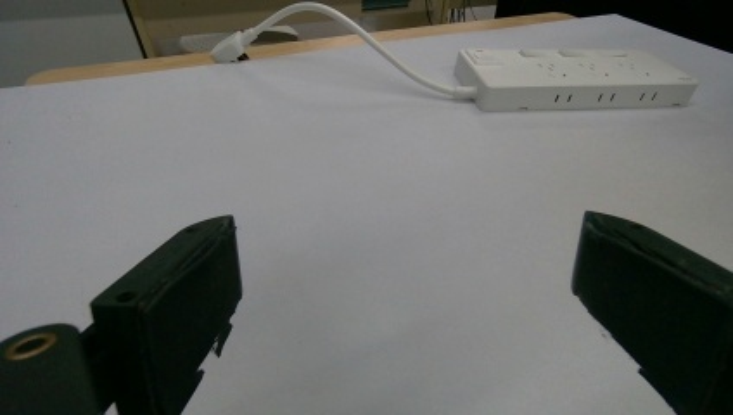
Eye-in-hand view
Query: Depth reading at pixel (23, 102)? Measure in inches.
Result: 12.3 in
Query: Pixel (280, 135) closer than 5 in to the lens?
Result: nope
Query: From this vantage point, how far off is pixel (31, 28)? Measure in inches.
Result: 41.5 in
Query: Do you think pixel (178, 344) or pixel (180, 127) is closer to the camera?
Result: pixel (178, 344)
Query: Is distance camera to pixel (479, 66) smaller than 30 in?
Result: yep
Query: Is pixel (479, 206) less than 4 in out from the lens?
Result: nope
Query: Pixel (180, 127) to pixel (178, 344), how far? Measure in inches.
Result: 10.6 in
